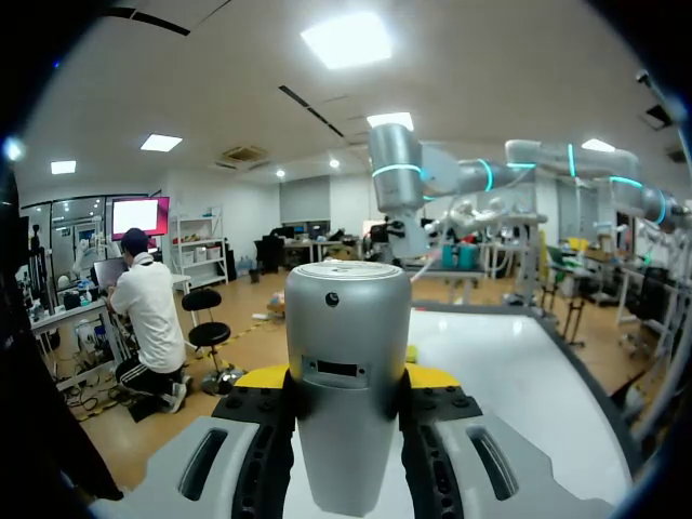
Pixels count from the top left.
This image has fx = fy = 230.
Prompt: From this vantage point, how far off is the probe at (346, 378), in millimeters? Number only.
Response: 74

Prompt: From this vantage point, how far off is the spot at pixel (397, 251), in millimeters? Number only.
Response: 413

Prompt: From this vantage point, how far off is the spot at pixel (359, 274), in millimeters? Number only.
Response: 80

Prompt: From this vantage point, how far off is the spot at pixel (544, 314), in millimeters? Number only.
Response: 1529

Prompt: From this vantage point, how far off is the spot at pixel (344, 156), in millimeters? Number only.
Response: 4213

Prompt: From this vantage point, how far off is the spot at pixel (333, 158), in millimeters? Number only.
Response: 4334

